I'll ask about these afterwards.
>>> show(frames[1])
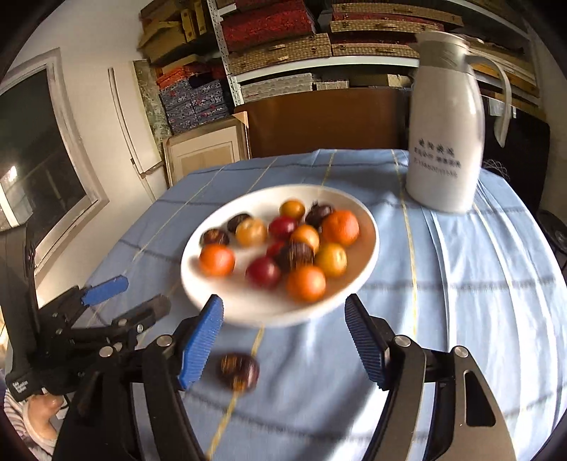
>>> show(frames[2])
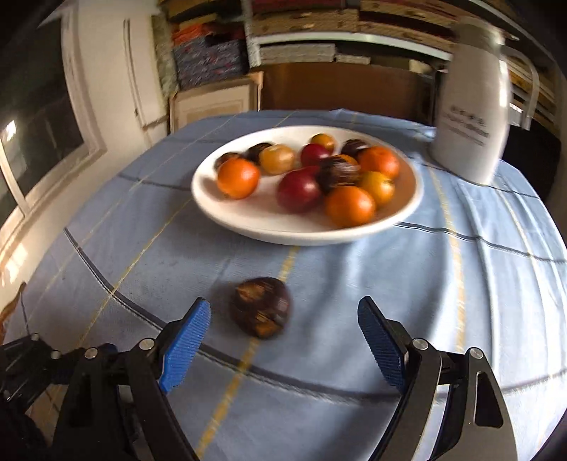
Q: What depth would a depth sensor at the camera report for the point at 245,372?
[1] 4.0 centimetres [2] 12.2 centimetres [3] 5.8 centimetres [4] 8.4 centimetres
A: [2] 12.2 centimetres
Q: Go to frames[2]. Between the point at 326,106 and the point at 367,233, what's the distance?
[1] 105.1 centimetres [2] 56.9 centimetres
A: [1] 105.1 centimetres
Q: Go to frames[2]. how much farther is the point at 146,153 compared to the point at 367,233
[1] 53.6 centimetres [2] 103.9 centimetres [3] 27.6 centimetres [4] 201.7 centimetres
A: [3] 27.6 centimetres
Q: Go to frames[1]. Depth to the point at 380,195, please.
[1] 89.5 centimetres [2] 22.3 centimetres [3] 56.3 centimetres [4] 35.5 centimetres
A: [4] 35.5 centimetres
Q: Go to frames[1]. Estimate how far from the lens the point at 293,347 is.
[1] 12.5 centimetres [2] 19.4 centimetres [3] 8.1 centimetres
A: [2] 19.4 centimetres
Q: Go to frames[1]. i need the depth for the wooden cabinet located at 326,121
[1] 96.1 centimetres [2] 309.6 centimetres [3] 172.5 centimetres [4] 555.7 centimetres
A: [1] 96.1 centimetres
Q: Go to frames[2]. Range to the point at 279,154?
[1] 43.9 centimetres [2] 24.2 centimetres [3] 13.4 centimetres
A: [2] 24.2 centimetres
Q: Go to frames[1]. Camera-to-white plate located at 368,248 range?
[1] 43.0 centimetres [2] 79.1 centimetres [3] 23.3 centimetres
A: [3] 23.3 centimetres
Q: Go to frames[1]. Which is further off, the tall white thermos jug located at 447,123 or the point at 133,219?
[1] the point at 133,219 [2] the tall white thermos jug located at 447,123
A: [1] the point at 133,219
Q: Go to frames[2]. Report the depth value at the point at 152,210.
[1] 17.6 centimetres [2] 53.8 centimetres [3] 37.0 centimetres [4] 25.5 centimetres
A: [4] 25.5 centimetres
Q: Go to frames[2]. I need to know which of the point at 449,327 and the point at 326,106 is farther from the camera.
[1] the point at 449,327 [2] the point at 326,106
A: [2] the point at 326,106
